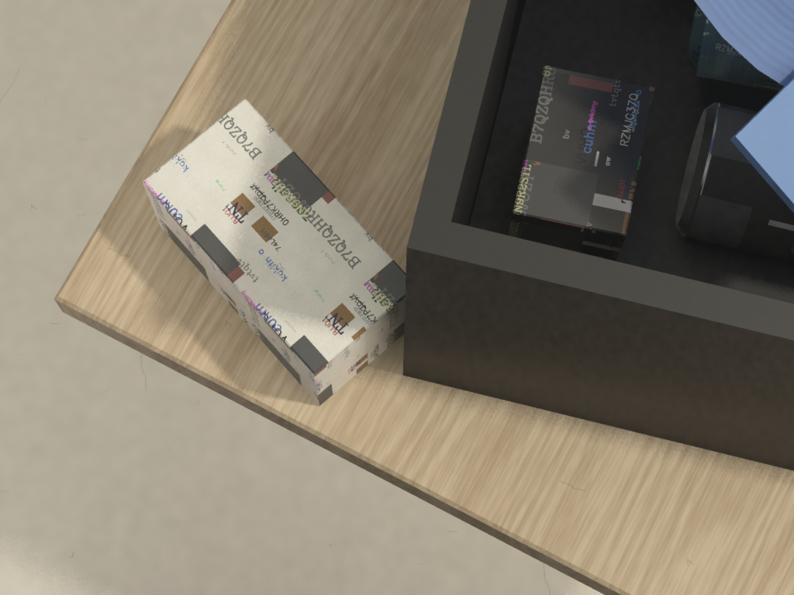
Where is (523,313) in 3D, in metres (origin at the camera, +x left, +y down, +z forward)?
(-0.051, 0.006, 0.750)

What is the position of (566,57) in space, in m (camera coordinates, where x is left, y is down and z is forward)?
(-0.086, -0.122, 0.954)

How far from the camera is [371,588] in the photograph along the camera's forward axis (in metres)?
1.552

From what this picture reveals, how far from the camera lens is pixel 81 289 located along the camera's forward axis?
36.42 inches

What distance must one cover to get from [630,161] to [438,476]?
0.177 m

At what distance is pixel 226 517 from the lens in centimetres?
156.7

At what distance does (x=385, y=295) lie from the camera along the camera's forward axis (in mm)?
850

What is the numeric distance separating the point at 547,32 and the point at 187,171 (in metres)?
0.211

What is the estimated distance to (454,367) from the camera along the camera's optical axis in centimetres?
87.1

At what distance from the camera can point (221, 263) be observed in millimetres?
854

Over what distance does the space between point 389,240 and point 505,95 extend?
9.5 centimetres

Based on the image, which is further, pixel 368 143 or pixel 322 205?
pixel 368 143

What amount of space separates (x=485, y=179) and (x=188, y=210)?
16.1cm

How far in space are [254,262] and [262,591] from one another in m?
0.745

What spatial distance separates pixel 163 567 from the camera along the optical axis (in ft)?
5.106

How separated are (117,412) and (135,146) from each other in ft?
0.783

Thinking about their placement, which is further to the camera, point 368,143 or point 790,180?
point 368,143

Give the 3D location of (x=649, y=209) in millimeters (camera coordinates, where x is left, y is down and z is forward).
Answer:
(-125, -44, 934)

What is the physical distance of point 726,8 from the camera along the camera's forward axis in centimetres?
75.4

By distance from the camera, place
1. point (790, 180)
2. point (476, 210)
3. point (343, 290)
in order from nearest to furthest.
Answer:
1. point (790, 180)
2. point (343, 290)
3. point (476, 210)

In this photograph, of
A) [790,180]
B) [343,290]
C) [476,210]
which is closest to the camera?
[790,180]

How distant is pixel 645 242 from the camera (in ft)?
3.048

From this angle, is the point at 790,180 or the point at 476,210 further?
the point at 476,210
